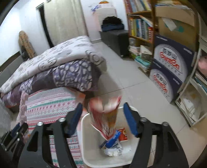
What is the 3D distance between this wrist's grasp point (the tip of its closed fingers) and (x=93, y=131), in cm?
31.5

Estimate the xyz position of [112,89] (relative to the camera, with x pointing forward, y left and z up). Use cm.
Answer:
(74.2, -8.3, -5.1)

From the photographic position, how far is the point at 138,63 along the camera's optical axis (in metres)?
0.81

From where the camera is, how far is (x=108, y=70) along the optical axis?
985 mm

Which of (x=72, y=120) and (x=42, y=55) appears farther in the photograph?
(x=42, y=55)

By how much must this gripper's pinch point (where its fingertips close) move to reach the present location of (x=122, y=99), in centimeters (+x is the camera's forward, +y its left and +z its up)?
(51.8, -15.4, -8.8)

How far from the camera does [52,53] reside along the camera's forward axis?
832mm

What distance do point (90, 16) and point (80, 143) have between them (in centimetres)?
261.3

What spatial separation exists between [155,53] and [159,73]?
0.18 m

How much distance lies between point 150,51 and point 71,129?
889 mm

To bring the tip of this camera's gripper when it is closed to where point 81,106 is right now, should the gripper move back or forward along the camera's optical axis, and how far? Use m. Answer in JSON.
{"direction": "back", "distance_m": 0.019}

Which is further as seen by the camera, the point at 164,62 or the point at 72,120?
the point at 164,62

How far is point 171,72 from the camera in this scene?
1.410 ft

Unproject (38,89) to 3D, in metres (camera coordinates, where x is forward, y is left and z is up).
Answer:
(0.481, 0.524, -0.038)

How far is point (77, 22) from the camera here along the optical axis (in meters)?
1.68

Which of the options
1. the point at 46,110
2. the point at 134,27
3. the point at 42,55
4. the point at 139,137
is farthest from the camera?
the point at 42,55

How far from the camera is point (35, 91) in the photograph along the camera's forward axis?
481mm

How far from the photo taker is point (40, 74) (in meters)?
0.49

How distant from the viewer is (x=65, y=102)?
37.6 centimetres

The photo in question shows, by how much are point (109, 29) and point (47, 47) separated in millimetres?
2058

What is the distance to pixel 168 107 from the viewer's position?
476 mm

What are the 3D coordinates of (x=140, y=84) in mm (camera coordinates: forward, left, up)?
(724, -359, 0)

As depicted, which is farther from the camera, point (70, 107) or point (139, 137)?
point (70, 107)

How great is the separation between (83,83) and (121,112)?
286mm

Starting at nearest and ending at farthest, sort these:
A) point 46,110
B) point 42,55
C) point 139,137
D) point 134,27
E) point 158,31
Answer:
point 139,137 < point 46,110 < point 158,31 < point 134,27 < point 42,55

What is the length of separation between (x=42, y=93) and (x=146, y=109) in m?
0.79

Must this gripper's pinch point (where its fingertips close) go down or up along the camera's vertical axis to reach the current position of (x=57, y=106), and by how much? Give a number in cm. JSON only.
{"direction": "down", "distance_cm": 8.0}
